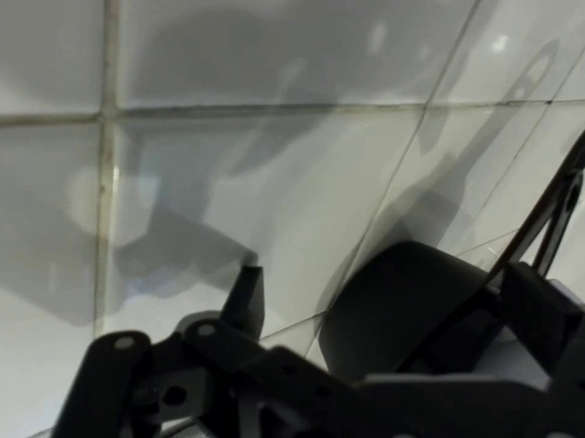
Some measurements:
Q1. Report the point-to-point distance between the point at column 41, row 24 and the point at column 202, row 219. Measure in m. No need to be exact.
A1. Best guess: 0.06 m.

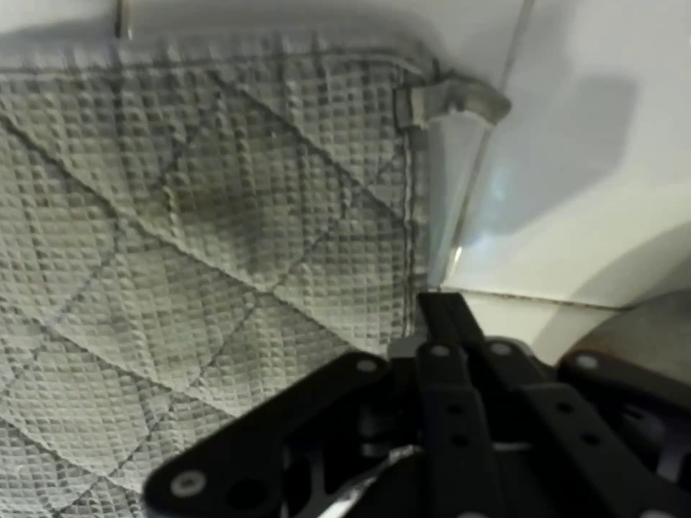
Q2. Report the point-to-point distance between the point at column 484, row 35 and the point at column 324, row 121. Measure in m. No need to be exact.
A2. Best guess: 0.05 m.

